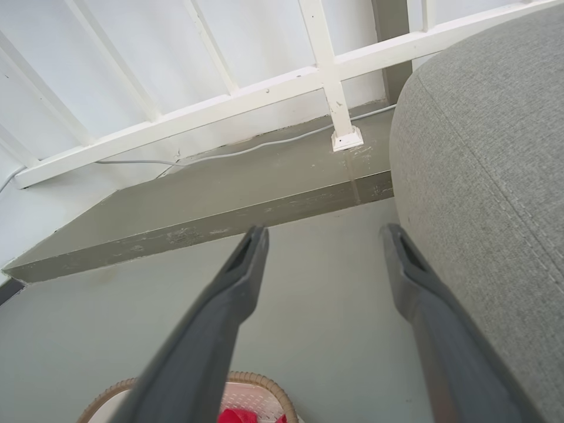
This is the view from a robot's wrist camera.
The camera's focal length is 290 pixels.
Does point (214, 349) sit beyond the 40 millimetres mark from the camera?
Yes.
How far back from the lens is point (413, 16)? No need to be exact. Spell it out.
Six hundred twenty-two millimetres.
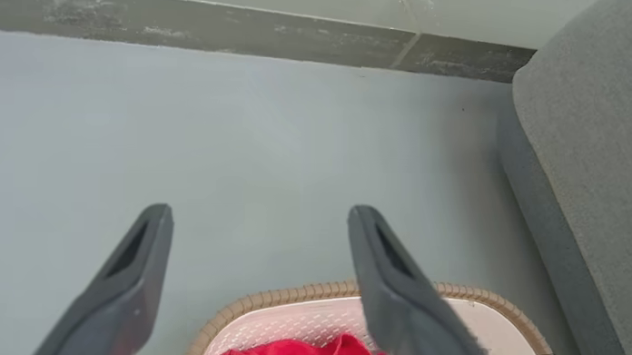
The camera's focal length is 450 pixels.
Does point (498, 37) sit beyond the 350 millimetres mark from the camera?
Yes.
How far back from the lens is point (246, 156)? No need to be exact. Spell it out.
Five hundred three millimetres.
